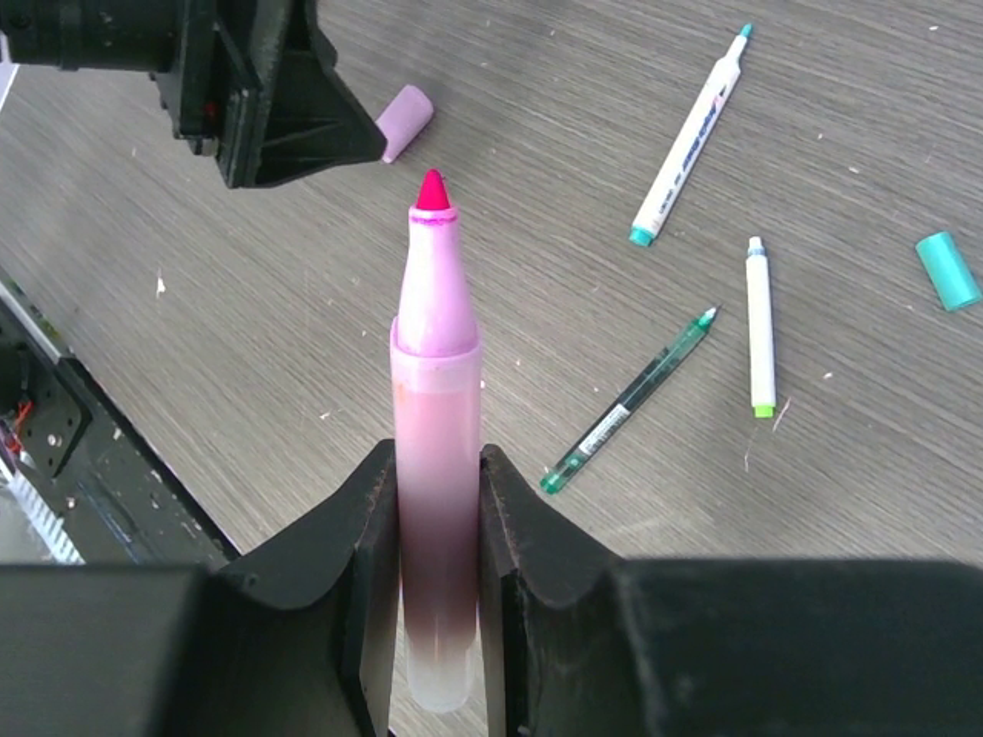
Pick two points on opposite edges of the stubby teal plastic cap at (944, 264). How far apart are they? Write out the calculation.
Actual span ≈ 3.1 cm
Endpoints: (930, 235), (965, 305)
Span in pixels = √((965 − 930)² + (305 − 235)²) = 78 px
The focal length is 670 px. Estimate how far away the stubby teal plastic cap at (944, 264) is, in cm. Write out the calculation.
Distance = focal length × actual span ÷ span in pixels = 670 × 3.1 ÷ 78 = 26.6 cm
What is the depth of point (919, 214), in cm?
27.5
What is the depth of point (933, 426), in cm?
26.7
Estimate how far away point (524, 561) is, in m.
0.082
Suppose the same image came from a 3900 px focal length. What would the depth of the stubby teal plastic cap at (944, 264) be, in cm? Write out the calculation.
Distance = focal length × actual span ÷ span in pixels = 3900 × 3.1 ÷ 78 = 155.0 cm
